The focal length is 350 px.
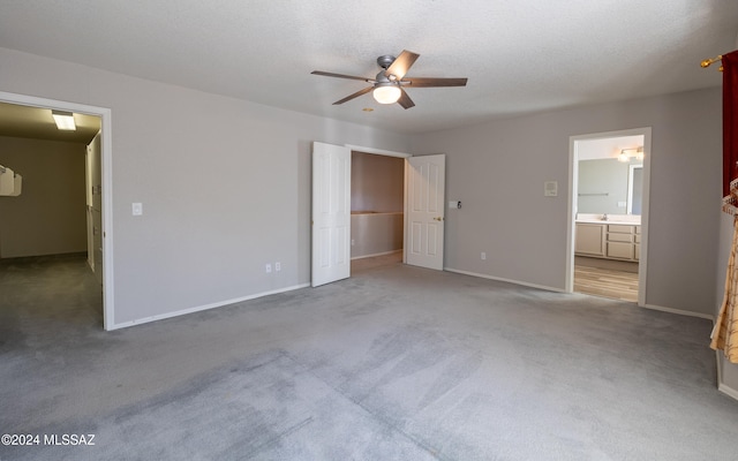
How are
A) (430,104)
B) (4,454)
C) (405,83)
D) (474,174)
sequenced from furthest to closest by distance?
(474,174), (430,104), (405,83), (4,454)

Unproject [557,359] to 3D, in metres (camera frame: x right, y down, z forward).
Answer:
(1.51, 1.03, 2.81)

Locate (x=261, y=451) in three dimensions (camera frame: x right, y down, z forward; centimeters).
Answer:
(-54, 112, 177)

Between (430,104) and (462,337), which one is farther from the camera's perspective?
(430,104)

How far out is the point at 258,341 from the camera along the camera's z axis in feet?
10.3

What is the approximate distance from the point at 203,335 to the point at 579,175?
774 centimetres

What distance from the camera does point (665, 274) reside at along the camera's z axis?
4078 millimetres

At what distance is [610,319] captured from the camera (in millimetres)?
3730

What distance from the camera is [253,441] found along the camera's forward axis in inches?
72.4

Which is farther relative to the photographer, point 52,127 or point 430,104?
point 52,127

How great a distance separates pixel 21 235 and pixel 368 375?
8371mm

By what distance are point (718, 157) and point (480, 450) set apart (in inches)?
164

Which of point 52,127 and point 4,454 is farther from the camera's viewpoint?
point 52,127

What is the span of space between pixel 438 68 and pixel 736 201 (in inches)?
91.6

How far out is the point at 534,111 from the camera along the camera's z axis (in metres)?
4.78

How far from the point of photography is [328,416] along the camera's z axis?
6.75 ft

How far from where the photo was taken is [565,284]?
15.8 ft

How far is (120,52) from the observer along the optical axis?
2.88m

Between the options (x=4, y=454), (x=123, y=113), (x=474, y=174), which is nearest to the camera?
(x=4, y=454)

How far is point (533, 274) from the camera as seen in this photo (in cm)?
516

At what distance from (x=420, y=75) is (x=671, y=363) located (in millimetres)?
3215

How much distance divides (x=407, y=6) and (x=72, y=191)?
856 centimetres

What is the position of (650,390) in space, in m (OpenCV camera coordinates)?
(1.90, 1.08, 2.37)
